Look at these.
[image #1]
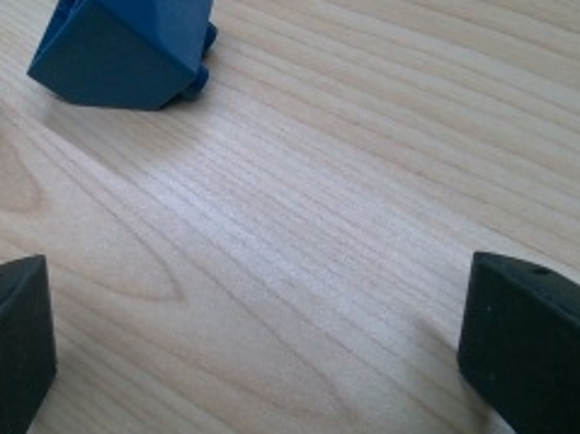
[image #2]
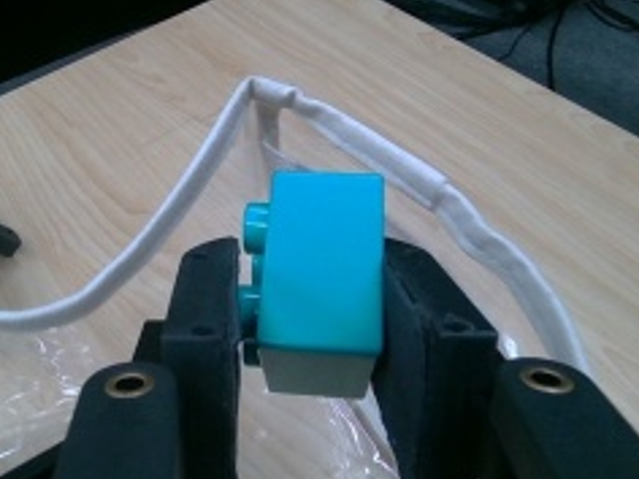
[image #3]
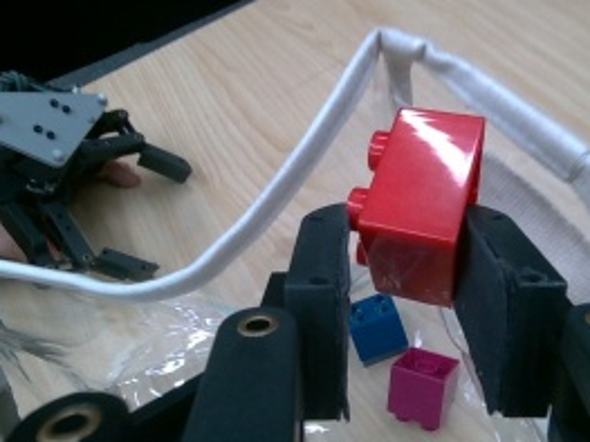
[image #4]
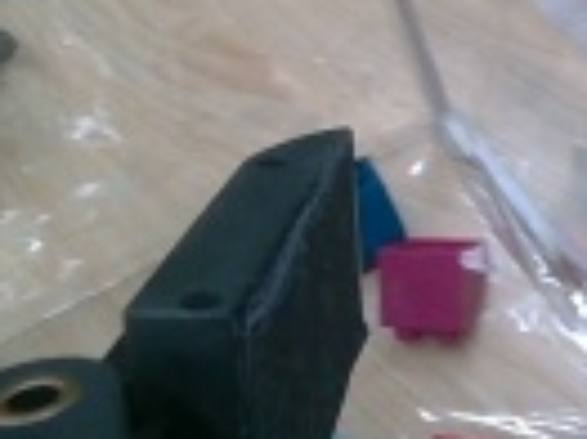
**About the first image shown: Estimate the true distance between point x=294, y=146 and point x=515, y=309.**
6.7 cm.

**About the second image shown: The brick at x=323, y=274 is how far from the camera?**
9.7 cm.

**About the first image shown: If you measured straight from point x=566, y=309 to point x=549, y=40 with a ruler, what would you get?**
11.4 cm.

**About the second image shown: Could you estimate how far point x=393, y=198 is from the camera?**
44.9 cm.

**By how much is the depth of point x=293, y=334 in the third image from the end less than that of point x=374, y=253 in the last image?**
28.8 cm.

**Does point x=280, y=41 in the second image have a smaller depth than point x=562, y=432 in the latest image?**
No.

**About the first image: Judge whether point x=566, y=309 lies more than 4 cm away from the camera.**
Yes.

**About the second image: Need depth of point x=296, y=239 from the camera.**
10.2 cm.

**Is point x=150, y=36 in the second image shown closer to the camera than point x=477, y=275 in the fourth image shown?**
No.

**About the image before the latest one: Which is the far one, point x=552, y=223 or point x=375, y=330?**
Point x=375, y=330.

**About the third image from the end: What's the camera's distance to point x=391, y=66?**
55.2 cm.

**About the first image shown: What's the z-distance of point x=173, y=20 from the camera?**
12.0 cm.

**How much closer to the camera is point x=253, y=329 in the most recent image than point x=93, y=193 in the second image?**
37.5 cm.

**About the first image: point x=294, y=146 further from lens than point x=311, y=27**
No.

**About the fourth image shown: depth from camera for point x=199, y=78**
48.0 cm.

